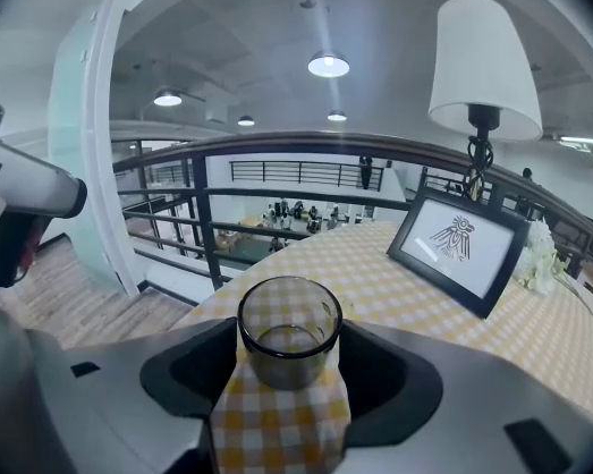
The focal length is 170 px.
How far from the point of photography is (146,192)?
33.59 inches

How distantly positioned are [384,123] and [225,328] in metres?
5.420

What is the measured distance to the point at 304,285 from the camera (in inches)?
4.04

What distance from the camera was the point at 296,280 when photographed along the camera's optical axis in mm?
103

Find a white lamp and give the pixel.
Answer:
[484,59]

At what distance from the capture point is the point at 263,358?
7.0cm

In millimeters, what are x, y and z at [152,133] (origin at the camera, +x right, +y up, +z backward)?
(-3456, 2554, -3020)

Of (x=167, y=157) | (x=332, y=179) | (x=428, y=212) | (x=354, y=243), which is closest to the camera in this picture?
(x=428, y=212)

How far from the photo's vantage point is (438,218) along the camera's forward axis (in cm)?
18.3

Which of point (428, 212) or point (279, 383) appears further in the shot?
point (428, 212)

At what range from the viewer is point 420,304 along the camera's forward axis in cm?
14.5

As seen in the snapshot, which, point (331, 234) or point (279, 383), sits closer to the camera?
point (279, 383)

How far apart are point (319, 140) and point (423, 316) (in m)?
0.567

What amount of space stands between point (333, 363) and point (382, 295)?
0.296ft

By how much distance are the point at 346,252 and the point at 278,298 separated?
0.157 meters

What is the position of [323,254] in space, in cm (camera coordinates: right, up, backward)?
(3.6, -2.3, -22.8)

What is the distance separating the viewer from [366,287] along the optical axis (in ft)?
0.555

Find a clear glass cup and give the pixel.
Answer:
(289, 333)

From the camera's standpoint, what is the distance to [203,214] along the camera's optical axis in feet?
2.612
